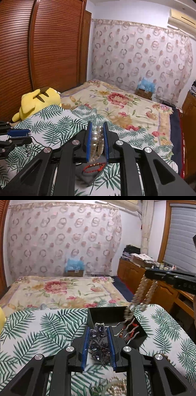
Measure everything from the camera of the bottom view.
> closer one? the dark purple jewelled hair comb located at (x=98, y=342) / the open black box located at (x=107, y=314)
The dark purple jewelled hair comb
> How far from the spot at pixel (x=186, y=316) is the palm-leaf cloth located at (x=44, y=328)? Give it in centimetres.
173.9 centimetres
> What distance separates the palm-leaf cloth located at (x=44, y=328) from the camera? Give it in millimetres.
268 millimetres
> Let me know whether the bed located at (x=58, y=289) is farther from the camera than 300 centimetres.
No
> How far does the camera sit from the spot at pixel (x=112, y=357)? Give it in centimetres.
7.5 centimetres
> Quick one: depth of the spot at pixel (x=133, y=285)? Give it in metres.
1.876 metres
